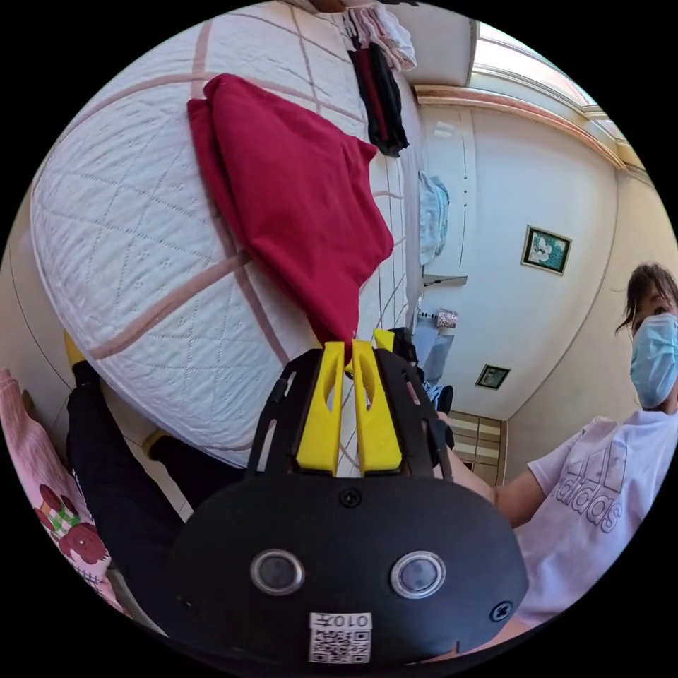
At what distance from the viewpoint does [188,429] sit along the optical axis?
162 millimetres

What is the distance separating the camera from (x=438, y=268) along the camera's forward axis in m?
1.983

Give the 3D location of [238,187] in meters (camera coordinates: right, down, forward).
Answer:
(-0.081, -0.123, 0.112)

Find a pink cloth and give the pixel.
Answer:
(49,494)

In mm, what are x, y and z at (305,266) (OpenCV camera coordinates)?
(-38, -81, 193)

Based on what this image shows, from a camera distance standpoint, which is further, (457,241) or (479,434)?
(479,434)

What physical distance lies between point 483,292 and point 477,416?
3.013 meters

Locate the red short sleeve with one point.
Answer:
[296, 183]

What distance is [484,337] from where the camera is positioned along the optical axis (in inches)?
94.21

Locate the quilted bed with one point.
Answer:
(134, 233)

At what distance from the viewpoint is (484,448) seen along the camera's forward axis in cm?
315.7

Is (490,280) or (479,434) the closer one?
(490,280)

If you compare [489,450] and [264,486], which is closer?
[264,486]

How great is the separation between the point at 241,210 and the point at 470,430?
4.781m

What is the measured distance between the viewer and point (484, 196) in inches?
51.20

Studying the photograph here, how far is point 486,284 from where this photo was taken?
1.912 metres

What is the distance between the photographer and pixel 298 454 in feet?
0.210

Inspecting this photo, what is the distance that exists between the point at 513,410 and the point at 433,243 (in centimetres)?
386.3

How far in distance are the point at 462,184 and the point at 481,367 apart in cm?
265.0

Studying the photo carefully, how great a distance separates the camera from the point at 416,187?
3.526 feet
